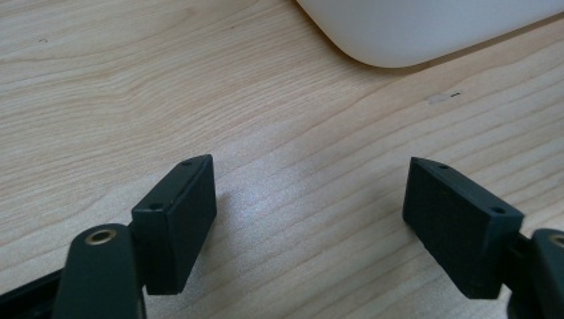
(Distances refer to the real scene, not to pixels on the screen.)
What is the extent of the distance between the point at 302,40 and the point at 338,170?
0.077 meters

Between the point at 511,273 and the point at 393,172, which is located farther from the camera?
the point at 393,172

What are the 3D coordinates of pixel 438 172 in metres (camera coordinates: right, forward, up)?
(0.043, 0.079, -0.003)

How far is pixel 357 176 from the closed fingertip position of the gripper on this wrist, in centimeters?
2.0

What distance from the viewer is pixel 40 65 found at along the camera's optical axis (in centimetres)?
14.0

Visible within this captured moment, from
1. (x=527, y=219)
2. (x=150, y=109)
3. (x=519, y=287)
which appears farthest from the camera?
(x=150, y=109)

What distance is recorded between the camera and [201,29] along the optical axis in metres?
0.155

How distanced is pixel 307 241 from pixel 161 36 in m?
0.129

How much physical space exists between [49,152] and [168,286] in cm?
9.2

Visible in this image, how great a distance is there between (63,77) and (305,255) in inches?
5.47

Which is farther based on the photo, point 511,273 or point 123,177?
point 123,177

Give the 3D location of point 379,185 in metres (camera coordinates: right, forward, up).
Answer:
(0.038, 0.112, -0.010)

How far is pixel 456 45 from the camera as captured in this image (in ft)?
0.431

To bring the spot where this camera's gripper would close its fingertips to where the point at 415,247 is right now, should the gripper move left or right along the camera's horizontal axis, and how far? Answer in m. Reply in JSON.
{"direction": "right", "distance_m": 0.037}

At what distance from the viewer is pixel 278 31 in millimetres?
155

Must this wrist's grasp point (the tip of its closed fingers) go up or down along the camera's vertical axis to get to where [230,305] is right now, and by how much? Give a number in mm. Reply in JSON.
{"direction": "down", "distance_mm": 39}

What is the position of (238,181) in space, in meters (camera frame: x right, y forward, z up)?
(-0.017, 0.113, -0.008)

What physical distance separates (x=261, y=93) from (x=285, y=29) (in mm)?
46

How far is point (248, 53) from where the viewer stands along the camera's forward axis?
0.147 metres

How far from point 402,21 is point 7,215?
16.4cm

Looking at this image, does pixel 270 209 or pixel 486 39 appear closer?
pixel 270 209

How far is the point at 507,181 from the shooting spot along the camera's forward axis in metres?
0.113

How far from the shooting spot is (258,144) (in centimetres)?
12.1

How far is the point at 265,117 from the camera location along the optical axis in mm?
127

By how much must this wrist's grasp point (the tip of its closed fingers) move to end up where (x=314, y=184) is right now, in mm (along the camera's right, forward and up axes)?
(3, -1, -2)

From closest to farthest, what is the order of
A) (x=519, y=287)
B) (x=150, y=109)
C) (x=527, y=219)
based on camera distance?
(x=519, y=287) < (x=527, y=219) < (x=150, y=109)

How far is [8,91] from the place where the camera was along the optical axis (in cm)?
13.2
